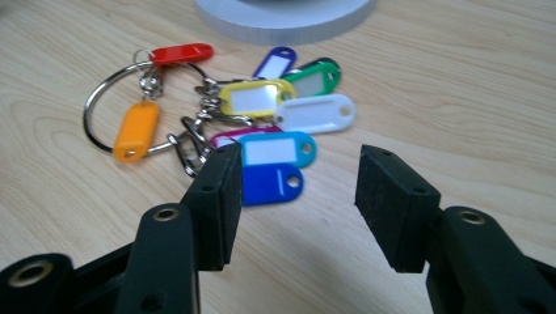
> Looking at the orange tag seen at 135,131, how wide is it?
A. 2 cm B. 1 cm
A
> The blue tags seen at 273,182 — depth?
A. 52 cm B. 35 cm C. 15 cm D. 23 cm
C
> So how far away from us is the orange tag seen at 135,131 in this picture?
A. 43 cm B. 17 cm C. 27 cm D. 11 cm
B
